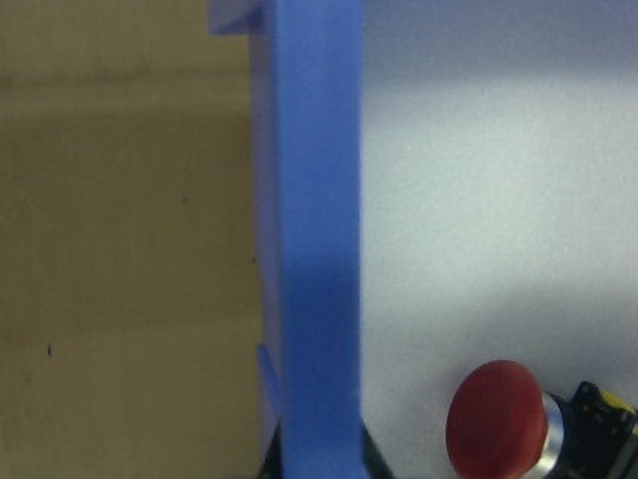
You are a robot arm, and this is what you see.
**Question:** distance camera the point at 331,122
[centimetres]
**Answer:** About 9 centimetres from the camera.

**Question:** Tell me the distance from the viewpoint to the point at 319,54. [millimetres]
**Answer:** It's roughly 91 millimetres from the lens.

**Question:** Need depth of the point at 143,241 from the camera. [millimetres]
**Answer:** I'd say 339 millimetres.

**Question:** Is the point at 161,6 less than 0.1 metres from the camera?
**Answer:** No

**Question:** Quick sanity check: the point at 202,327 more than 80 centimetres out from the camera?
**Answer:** No

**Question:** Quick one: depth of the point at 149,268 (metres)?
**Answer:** 0.34 metres or so.

